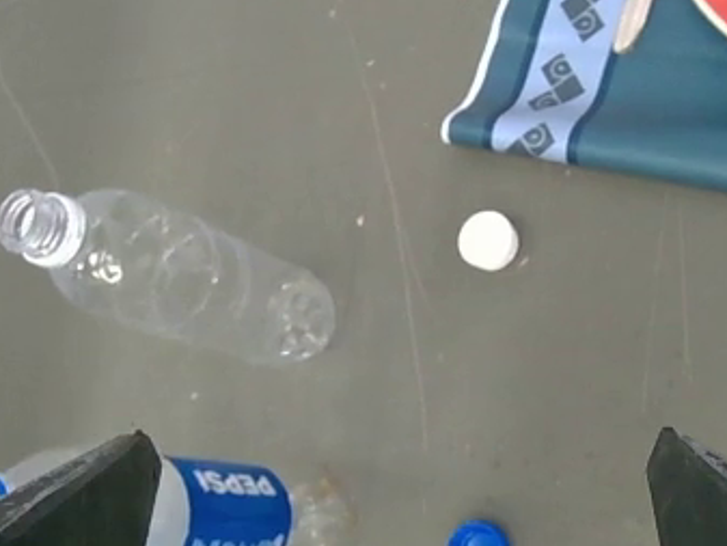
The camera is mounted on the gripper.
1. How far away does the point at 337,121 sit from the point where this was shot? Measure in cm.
56.2 centimetres
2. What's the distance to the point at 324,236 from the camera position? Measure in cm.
54.2 centimetres
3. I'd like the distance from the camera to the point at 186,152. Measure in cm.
62.5 centimetres
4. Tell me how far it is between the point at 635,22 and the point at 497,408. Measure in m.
0.226 metres
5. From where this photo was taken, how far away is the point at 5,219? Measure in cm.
37.0 centimetres
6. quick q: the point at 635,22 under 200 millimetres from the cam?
No
